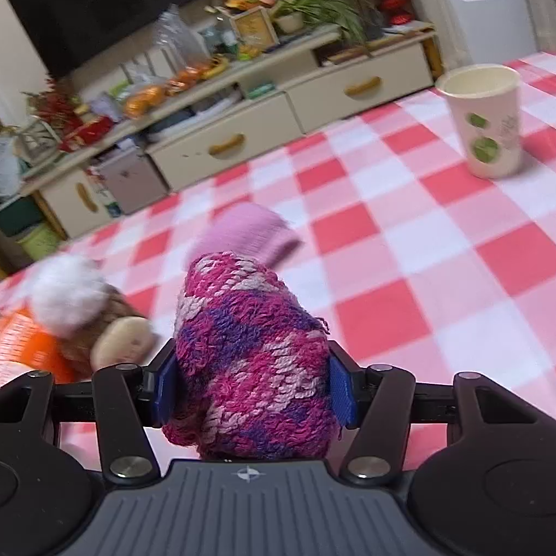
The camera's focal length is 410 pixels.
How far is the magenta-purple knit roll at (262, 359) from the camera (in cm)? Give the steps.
True size ≈ 4.4 cm
Edge pixels: (176, 350), (327, 367)
Size in the image = √((327 - 176)² + (367 - 350)²) = 152 px
Depth = focal length · true size / size in the image = 410 · 4.4 / 152 = 11.9 cm
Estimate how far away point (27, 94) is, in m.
1.48
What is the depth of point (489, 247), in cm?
24.6
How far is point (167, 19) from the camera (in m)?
1.17
